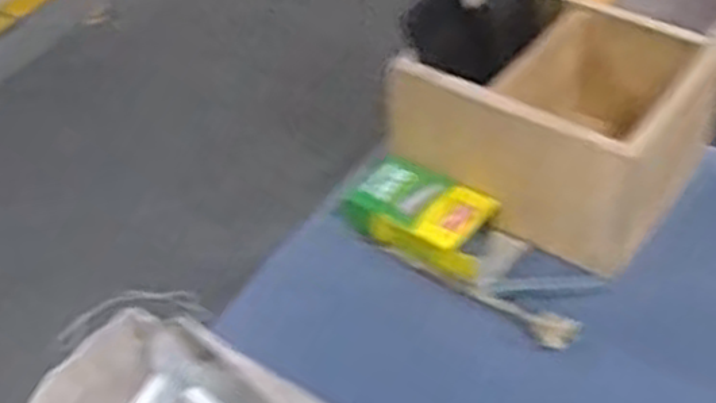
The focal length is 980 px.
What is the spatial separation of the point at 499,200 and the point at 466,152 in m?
0.049

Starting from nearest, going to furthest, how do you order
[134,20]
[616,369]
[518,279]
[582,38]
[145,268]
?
[616,369]
[518,279]
[582,38]
[145,268]
[134,20]

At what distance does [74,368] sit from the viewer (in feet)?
2.164

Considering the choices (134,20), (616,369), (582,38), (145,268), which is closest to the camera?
(616,369)

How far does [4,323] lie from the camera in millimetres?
1916

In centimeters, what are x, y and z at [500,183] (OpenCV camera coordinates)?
(11.9, -1.6, 83.9)

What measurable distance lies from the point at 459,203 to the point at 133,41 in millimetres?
1902

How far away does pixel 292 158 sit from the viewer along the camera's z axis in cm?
225.6

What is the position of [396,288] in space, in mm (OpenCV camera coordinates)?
(32, 73, 836)

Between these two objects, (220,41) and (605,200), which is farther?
(220,41)

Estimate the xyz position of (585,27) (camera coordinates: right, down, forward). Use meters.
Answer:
(0.205, -0.157, 0.901)

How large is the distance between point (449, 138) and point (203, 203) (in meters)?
1.265

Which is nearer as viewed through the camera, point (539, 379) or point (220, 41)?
point (539, 379)

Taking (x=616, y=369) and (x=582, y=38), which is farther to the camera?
(x=582, y=38)

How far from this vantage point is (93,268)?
6.475 feet

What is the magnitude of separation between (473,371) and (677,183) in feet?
0.884

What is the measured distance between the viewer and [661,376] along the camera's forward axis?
72.2 centimetres

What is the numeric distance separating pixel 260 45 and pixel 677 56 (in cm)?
206.3

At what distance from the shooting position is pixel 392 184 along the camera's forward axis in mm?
869

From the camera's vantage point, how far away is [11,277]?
6.453 ft

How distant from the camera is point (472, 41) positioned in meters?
0.924

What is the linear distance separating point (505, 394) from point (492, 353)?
0.116 ft

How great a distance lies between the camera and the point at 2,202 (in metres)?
2.034
